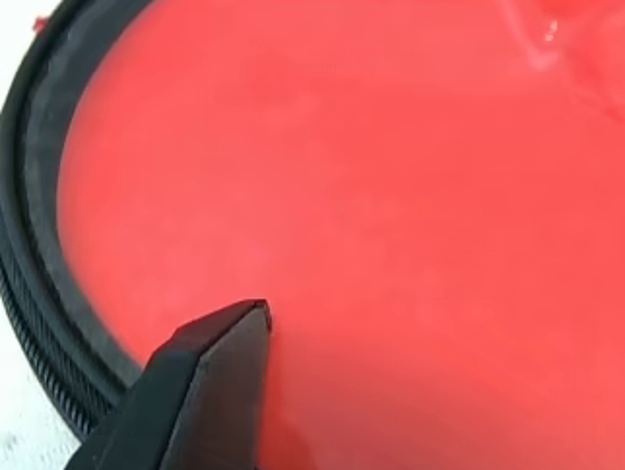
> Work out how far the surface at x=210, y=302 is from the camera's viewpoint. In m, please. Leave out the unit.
0.134
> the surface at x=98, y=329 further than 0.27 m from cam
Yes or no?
no
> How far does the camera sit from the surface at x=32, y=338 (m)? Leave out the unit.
0.134
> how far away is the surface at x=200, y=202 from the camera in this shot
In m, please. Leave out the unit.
0.148
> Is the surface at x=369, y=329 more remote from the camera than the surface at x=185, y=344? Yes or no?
yes
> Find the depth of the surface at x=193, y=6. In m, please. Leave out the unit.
0.180
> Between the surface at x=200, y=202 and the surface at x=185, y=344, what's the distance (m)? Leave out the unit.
0.049
